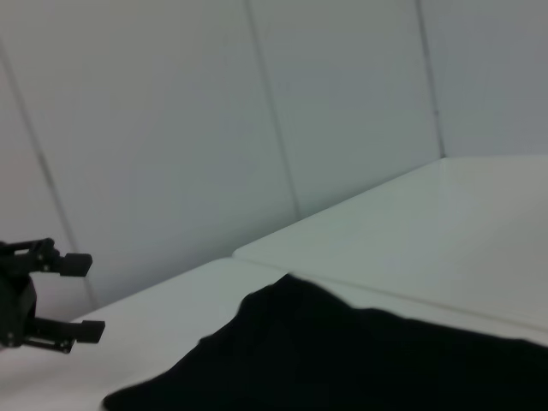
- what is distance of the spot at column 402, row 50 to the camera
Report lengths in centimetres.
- 107.6 cm from the camera.
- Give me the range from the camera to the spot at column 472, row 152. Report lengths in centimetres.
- I'd estimate 111.4 cm.
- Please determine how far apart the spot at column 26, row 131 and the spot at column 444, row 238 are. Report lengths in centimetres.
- Estimated: 58.6 cm.
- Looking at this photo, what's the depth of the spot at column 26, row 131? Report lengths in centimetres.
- About 71.9 cm.
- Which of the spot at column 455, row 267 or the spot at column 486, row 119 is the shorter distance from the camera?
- The spot at column 455, row 267 is in front.
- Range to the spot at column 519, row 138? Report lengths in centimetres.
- Maybe 102.3 cm.
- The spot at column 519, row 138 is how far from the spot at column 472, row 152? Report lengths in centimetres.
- Around 10.9 cm.
